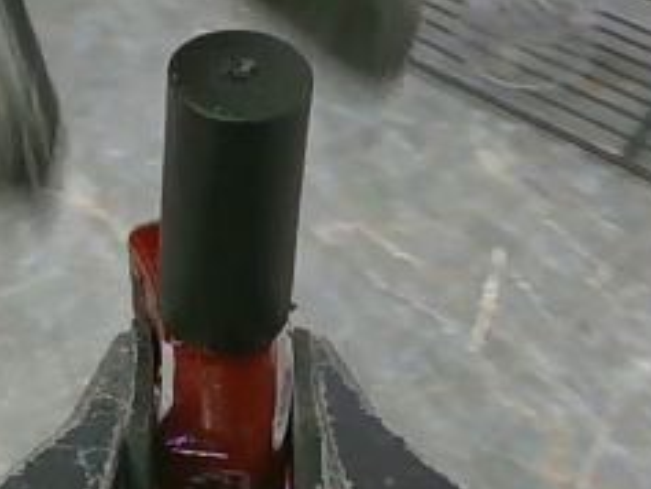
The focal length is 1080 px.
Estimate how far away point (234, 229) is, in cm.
10.9
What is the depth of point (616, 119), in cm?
64.7
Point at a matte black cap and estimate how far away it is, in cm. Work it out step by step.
Position in the image: (240, 83)
Edge pixels: (162, 187), (299, 195)
Span in the image = sqrt((299 - 162)^2 + (195 - 187)^2) = 137 px
Physical span ≈ 1.4 cm
Distance from the camera = focal length * physical span / span in the image = 1080 * 1.4 / 137 = 11.0 cm
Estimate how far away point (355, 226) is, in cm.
62.2
